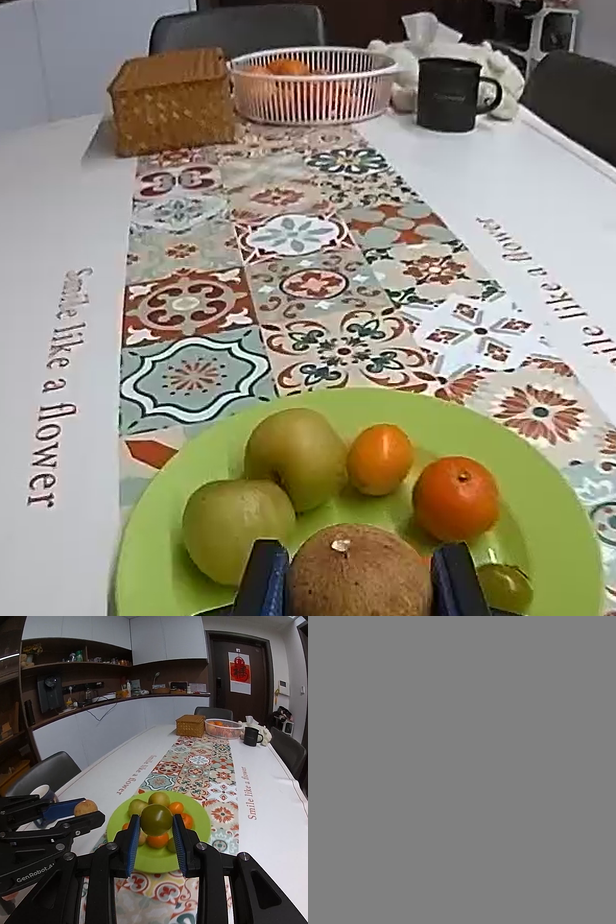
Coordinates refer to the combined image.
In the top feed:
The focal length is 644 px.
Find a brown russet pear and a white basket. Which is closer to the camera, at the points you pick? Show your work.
Brown russet pear: pixel (359, 605), depth ≈ 10.0 cm
White basket: pixel (315, 88), depth ≈ 77.8 cm
Comparison: 10.0 < 77.8
Closer to the camera: brown russet pear
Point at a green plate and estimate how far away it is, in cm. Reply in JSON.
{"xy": [159, 524], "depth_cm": 28.6}
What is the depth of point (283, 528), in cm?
26.7
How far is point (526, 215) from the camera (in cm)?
60.8
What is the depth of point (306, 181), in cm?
66.4
